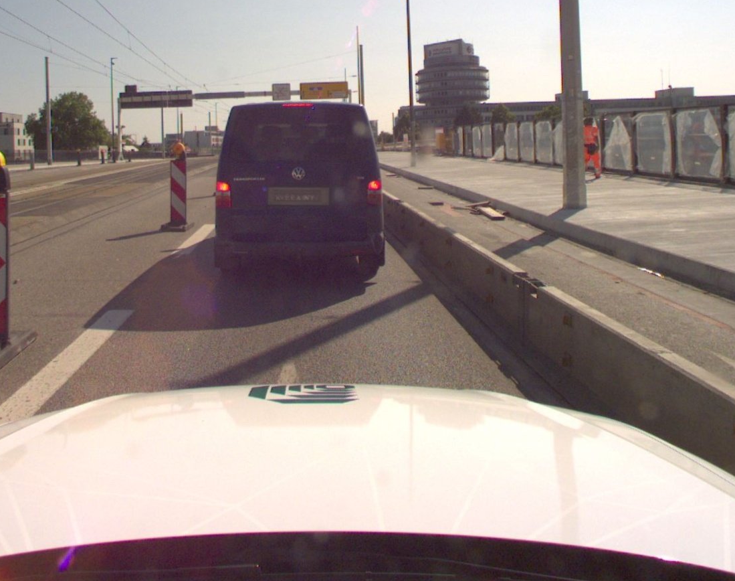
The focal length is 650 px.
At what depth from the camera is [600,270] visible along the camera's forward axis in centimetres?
828

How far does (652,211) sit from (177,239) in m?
7.91

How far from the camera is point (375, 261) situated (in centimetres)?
734

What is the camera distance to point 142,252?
8.75m

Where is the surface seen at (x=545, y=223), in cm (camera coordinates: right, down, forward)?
(309, -121, 1193)

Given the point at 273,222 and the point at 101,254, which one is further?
the point at 101,254

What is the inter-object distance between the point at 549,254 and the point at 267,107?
4.36 m

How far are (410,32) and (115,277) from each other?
24965 mm

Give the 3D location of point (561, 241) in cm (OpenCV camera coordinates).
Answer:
(293, -79, 1049)

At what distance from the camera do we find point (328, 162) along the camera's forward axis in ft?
21.9

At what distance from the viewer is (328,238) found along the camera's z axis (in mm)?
6849

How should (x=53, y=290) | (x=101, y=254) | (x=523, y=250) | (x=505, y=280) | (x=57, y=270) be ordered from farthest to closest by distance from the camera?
(x=523, y=250), (x=101, y=254), (x=57, y=270), (x=53, y=290), (x=505, y=280)

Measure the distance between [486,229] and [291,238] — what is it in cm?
527

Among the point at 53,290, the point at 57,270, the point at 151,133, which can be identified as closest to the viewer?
the point at 53,290

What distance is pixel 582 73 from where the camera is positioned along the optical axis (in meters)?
12.2

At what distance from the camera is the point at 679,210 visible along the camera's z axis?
11.5m

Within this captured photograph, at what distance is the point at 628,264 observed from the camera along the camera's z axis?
28.7 feet

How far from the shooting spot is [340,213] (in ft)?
22.3

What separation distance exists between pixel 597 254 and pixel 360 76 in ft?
161

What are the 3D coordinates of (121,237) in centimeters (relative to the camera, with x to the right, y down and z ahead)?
(-385, -77, 984)

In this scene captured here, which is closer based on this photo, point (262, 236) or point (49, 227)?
point (262, 236)

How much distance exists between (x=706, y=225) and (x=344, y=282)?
5877 mm

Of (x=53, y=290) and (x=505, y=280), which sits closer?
(x=505, y=280)
